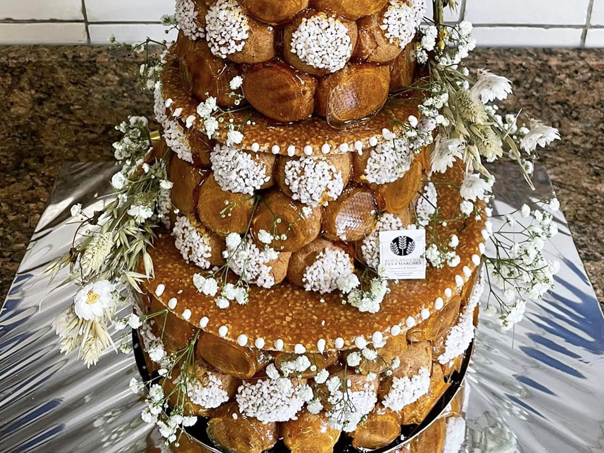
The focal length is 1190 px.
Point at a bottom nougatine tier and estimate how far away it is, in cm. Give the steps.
Pixel: (311, 356)
Edge pixels: (147, 366), (470, 344)
Span in pixels = sqrt((470 - 147)^2 + (366 - 344)^2) = 324 px
Real span: about 19.9 cm
Distance = focal length * real span / span in pixels = 1190 * 19.9 / 324 = 73.1 cm
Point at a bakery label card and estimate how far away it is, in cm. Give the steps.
Pixel: (402, 253)
Edge pixels: (400, 279), (405, 228)
Span in pixels = sqrt((405 - 400)^2 + (279 - 228)^2) = 51 px
Real span: about 3.1 cm
Distance = focal length * real span / span in pixels = 1190 * 3.1 / 51 = 72.3 cm
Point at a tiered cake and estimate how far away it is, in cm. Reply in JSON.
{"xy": [307, 129], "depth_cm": 69.7}
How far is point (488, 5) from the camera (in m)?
1.018
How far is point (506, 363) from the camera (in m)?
0.875
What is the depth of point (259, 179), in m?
0.700
